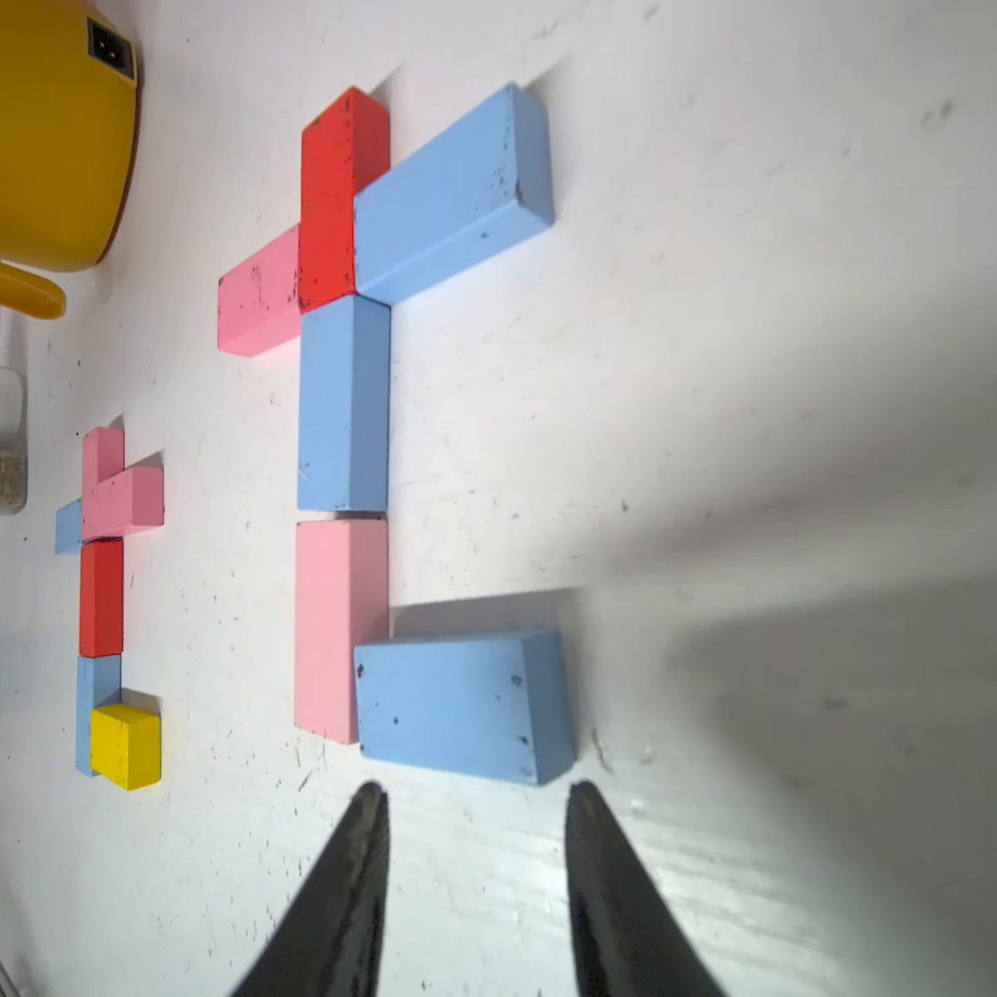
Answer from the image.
blue block pixel	(459, 704)
